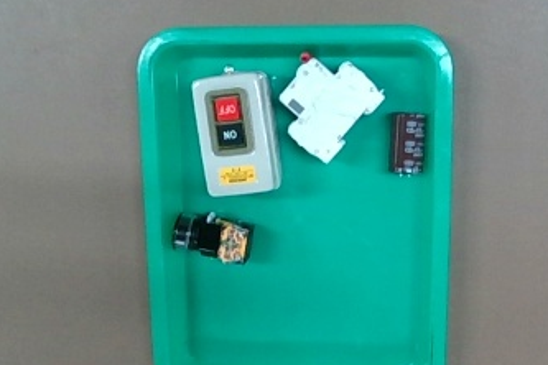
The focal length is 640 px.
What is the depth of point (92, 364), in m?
0.616
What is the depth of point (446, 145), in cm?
52.6
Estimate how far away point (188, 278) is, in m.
0.593
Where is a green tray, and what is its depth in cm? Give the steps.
Location: (329, 318)
Endpoints: (145, 215), (450, 215)
Size in pixels = 450 − 145 = 305 px
True size ≈ 26.2 cm
Depth = focal length × true size / size in pixels = 640 × 26.2 / 305 = 55.0 cm
